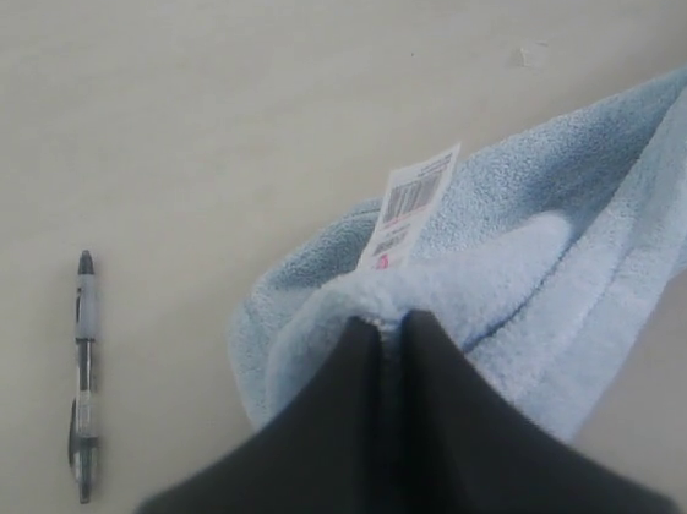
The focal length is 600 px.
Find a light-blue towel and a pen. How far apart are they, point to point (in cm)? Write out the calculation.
Light-blue towel: pixel (649, 171), depth ≈ 31.9 cm
Pen: pixel (82, 435), depth ≈ 33.3 cm
Difference across the image ≈ 33.6 cm
Depth difference = 33.3 − 31.9 = 1.4 cm
Distance = √(difference across the image² + depth difference²) = √(33.6² + 1.4²) = 33.6 cm
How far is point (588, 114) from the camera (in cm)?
35.2
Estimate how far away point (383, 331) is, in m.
0.111
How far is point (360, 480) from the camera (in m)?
0.061
